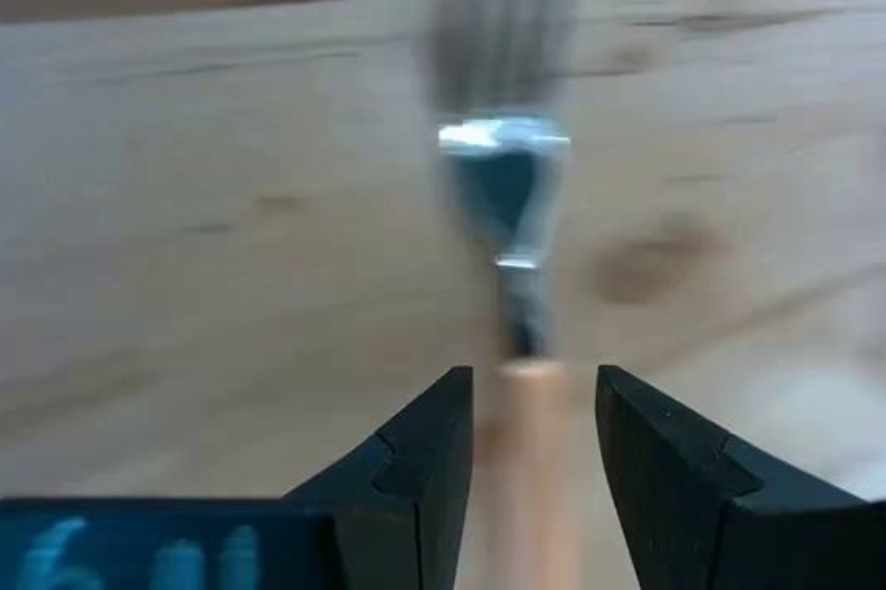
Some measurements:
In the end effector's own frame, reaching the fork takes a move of 1.0 cm to the left, 6.9 cm up and 2.1 cm forward.
